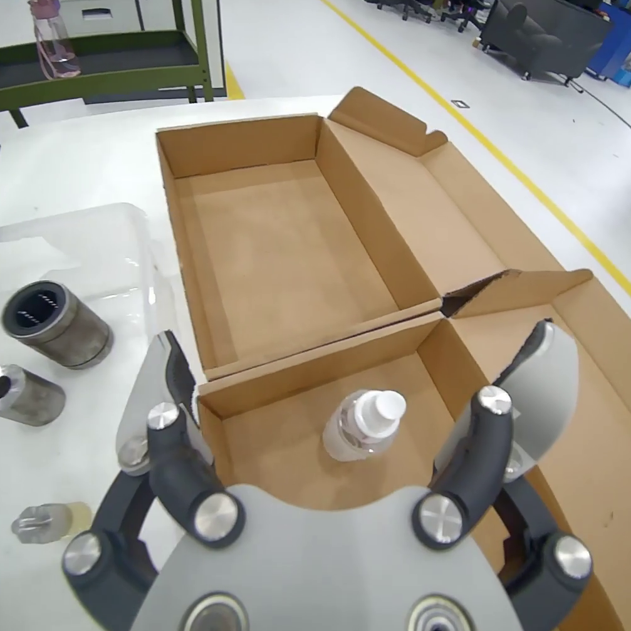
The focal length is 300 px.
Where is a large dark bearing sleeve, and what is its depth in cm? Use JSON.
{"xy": [58, 326], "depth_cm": 21.4}
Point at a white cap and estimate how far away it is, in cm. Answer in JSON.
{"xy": [365, 426], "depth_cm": 16.1}
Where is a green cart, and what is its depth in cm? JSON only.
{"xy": [83, 56], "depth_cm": 87.1}
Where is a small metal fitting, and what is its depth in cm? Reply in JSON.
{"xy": [46, 522], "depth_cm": 17.3}
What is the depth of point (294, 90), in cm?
171.5
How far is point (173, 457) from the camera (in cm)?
7.3
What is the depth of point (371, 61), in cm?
207.9
